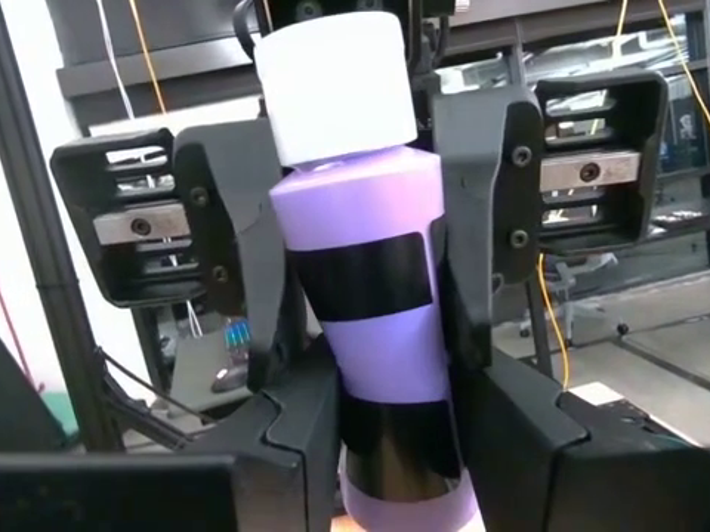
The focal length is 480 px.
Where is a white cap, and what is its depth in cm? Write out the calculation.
Pixel: (333, 59)
Endpoints: (265, 99), (406, 72)
Size in pixels = √((406 − 265)² + (99 − 72)²) = 144 px
True size ≈ 2.6 cm
Distance from the camera = focal length × true size / size in pixels = 480 × 2.6 / 144 = 8.7 cm
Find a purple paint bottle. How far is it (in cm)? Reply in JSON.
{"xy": [358, 197], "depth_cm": 8.2}
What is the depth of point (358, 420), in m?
0.09
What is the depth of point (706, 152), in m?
3.93
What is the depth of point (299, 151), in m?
0.09
